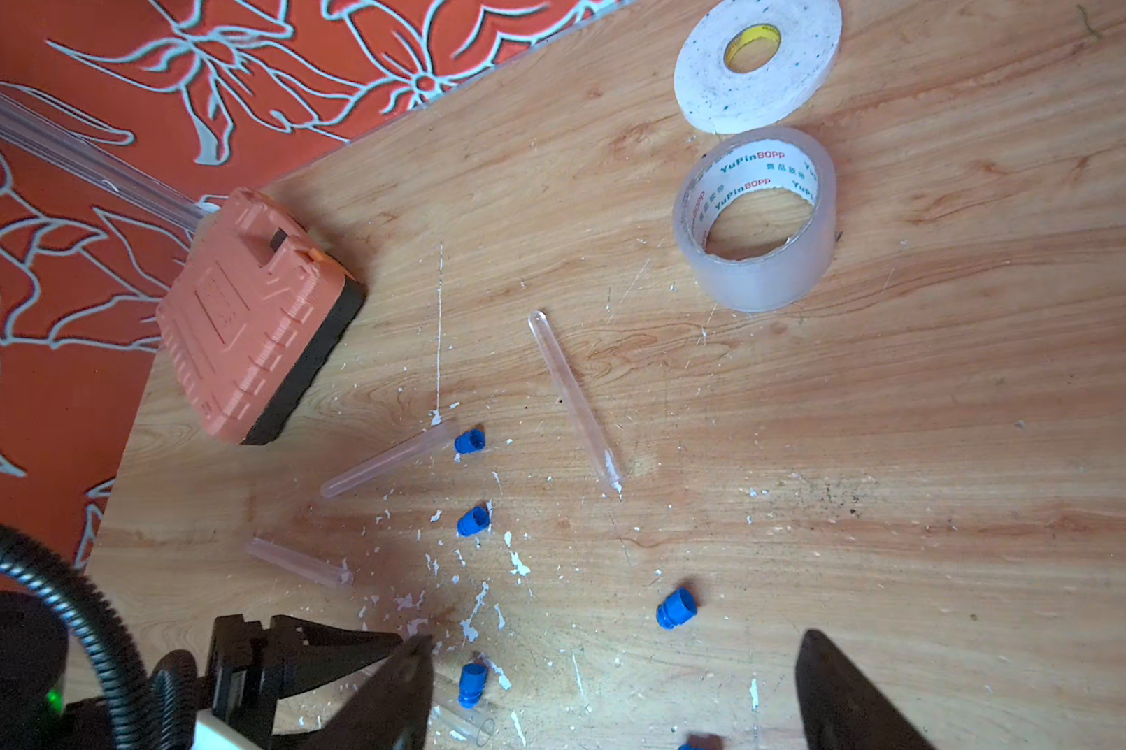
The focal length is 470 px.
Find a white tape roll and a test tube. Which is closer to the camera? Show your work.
White tape roll: pixel (773, 158), depth ~ 29.7 cm
Test tube: pixel (587, 426), depth ~ 33.1 cm
Compare the depths: 29.7 < 33.1
Closer: white tape roll
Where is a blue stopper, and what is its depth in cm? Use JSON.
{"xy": [675, 609], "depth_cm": 26.2}
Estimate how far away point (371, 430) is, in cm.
43.2
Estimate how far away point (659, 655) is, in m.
0.27
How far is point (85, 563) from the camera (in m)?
0.62
